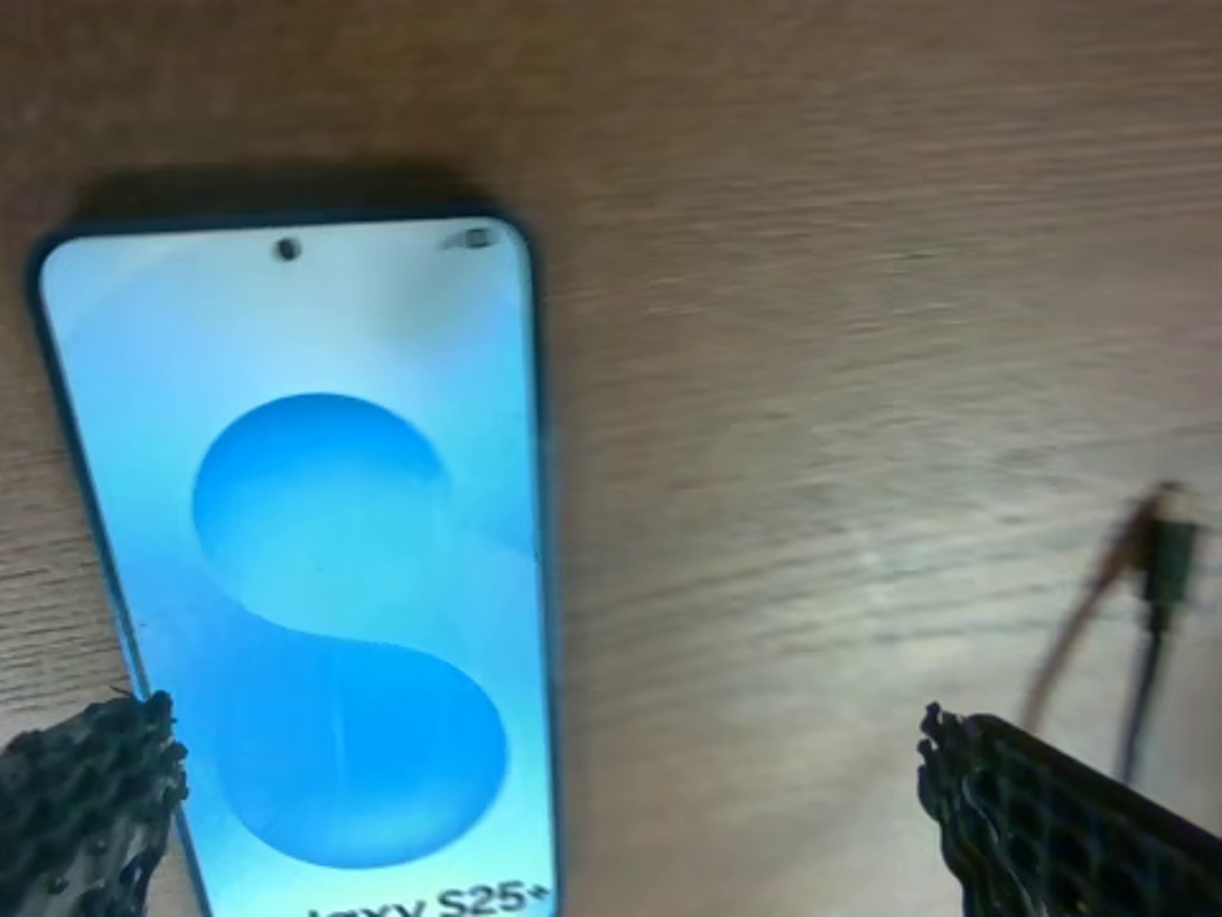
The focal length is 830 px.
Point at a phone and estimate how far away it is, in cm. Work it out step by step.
Pixel: (294, 365)
Opposite edges: (107, 582), (547, 560)
Span in pixels = √((547 - 107)² + (582 - 560)²) = 441 px
Physical span ≈ 7.7 cm
Depth = focal length · physical span / span in pixels = 830 · 7.7 / 441 = 14.5 cm
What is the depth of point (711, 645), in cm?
17.7
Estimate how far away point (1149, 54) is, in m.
0.147
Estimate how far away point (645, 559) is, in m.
0.166
